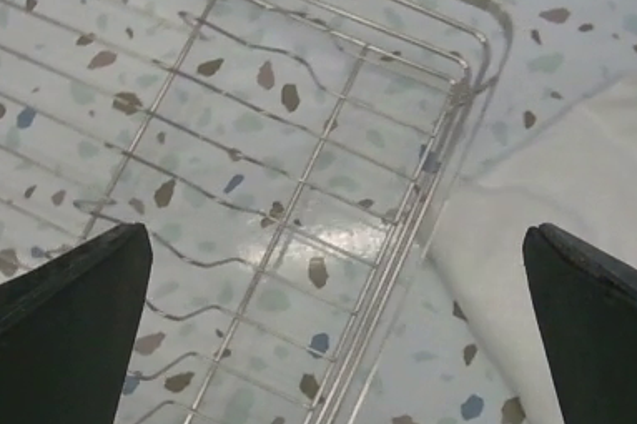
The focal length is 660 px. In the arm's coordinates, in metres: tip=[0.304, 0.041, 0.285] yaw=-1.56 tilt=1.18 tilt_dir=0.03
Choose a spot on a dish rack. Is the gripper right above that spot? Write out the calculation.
Dish rack: at (57, 39)
Where the gripper would land: (358, 319)
Gap right in the image ~ -0.213 m
Gap up in the image ~ 0.192 m
Image right, in the arm's axes = (cos(yaw), sin(yaw)) = (cos(-1.56), sin(-1.56)) = (0.011, -1.000)
Image up, in the arm's axes = (-sin(yaw), cos(yaw)) = (1.000, 0.011)
Move = gap right * image right + gap up * image up = -0.213 * (0.011, -1.000) + 0.192 * (1.000, 0.011) = (0.190, 0.215) m
Goal = tip + move = (0.304, 0.041) + (0.190, 0.215) = (0.494, 0.256) m
Length of the move = sqrt(0.190**2 + 0.215**2) = 0.287 m
Lined up (within 0.02 m)? 0.287 >= 0.02, so no
